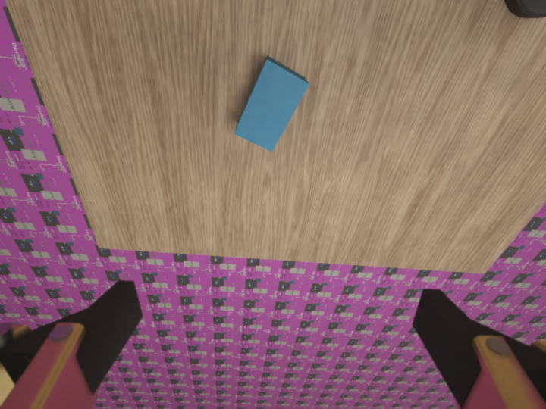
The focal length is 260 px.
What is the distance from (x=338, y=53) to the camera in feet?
1.04

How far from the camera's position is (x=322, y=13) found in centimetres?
29.4

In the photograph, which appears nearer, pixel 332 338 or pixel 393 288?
pixel 393 288

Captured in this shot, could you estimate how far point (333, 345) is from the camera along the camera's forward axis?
7.585 ft

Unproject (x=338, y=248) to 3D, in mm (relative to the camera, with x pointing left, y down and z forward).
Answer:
(-128, 85, 504)

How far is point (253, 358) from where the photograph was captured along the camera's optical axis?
2.43 meters

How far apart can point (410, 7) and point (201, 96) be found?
26.8 cm

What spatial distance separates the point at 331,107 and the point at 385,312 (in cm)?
210.2

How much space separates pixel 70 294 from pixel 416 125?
235.5 cm

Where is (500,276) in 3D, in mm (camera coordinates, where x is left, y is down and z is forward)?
(-1584, 498, 1799)

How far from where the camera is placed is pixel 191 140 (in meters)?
0.38

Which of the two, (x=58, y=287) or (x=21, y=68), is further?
(x=58, y=287)

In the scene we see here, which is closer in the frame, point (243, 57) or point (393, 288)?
point (243, 57)

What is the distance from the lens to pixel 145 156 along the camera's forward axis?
0.39 meters

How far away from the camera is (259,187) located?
0.42 meters

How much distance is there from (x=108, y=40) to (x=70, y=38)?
4.3 centimetres

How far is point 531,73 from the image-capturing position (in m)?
0.33
